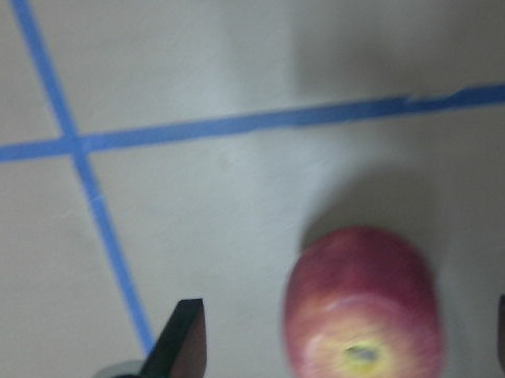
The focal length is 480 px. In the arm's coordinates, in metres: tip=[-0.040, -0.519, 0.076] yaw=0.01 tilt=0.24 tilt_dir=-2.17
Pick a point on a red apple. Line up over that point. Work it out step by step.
Red apple: at (363, 309)
Where the gripper would land: (360, 195)
Gap right in the image ≈ 0.004 m
Gap up in the image ≈ -0.024 m
Image right, in the arm's axes = (cos(yaw), sin(yaw)) = (cos(0.01), sin(0.01)) = (1.000, 0.010)
Image up, in the arm's axes = (-sin(yaw), cos(yaw)) = (-0.010, 1.000)
Move = gap right × image right + gap up × image up = 0.004 × (1.000, 0.010) + (-0.024) × (-0.010, 1.000) = (0.004, -0.024) m
New position = tip + move = (-0.040, -0.519) + (0.004, -0.024) = (-0.036, -0.543) m
Length of the move = √(0.004² + (-0.024)²) = 0.024 m
Lined up before the move (within 0.02 m)? 0.024 ≥ 0.02, so no
